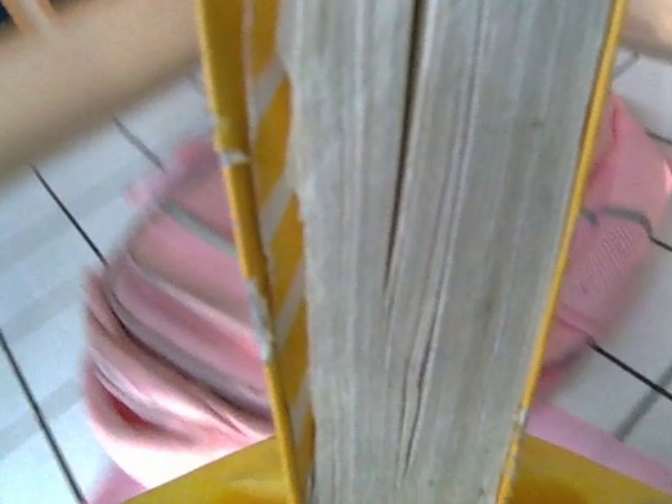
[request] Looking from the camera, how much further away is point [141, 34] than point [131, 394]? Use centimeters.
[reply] 39.2 centimeters
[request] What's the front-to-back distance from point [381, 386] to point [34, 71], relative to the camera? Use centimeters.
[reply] 65.0 centimeters
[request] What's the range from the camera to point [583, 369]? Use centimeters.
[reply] 37.5 centimeters
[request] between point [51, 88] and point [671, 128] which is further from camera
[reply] point [51, 88]
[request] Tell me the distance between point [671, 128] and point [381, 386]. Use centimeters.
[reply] 52.9 centimeters
